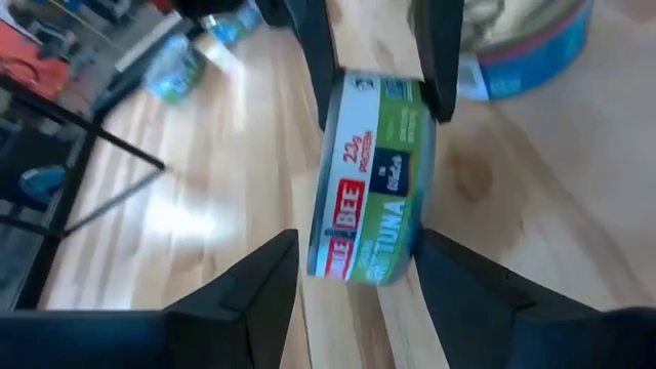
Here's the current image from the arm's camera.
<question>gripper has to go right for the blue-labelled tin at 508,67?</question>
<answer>yes</answer>
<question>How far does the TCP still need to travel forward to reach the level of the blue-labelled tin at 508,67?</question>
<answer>The blue-labelled tin at 508,67 is 70 mm ahead.</answer>
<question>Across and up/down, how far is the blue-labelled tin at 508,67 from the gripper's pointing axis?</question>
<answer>Go 74 mm right and 56 mm up.</answer>
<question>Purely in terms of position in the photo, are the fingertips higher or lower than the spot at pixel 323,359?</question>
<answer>The fingertips are higher in the photo.</answer>
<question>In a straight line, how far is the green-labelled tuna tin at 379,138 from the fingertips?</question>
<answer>Something like 36 mm.</answer>
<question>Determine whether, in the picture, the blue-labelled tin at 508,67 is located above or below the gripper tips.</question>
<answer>In the picture, the blue-labelled tin at 508,67 is above the gripper tips.</answer>
